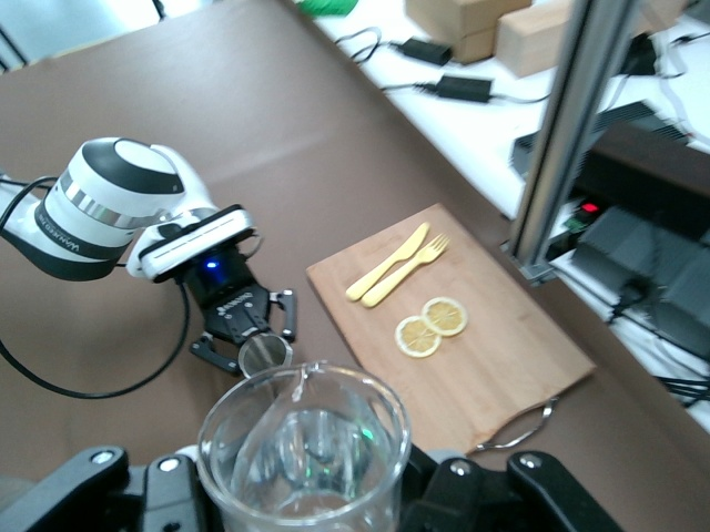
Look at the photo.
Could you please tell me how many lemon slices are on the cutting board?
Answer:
There are two lemon slices on the cutting board.
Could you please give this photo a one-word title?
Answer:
Robotics
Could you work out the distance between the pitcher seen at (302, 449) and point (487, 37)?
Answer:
100.2 cm
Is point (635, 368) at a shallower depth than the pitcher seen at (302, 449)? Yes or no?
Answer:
No
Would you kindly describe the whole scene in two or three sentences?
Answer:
A white and black robot arm reaches over a brown table, holding a small cylindrical container in its gripper. In the foreground, another black gripper is by a clear vessel with liquid in it, and a wooden board with yellow cutlery and citrus slices lies nearby. Behind the table, a white surface holds boxes, cables and electronic equipment.
